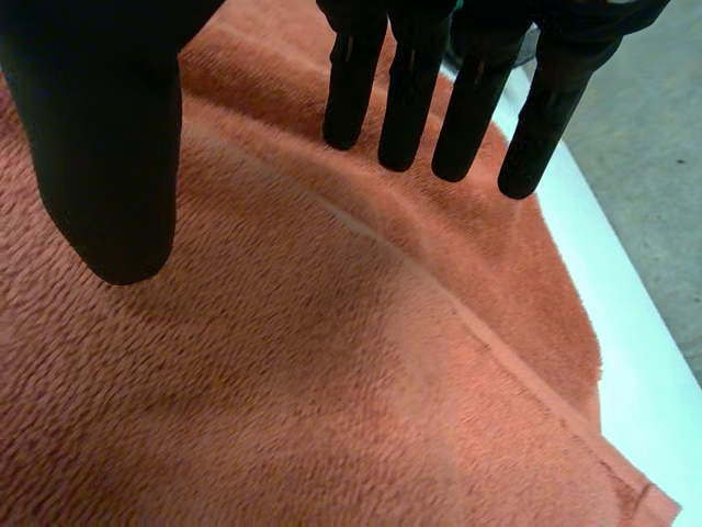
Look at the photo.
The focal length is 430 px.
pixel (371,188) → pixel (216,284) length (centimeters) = 9.6
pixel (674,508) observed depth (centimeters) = 19.6
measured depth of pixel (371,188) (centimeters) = 20.7
